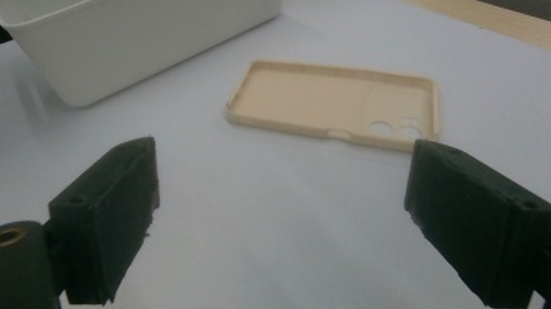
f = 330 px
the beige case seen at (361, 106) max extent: 16.9 cm
